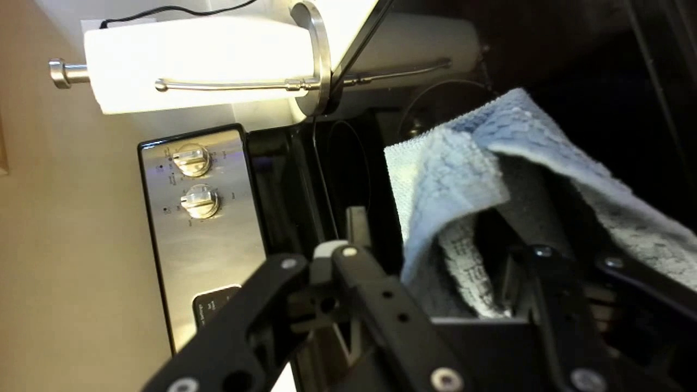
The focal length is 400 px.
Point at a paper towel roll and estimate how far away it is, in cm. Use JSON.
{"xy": [216, 48], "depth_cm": 52.7}
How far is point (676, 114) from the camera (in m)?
0.189
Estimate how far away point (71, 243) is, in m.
0.626
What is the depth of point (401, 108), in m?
0.415
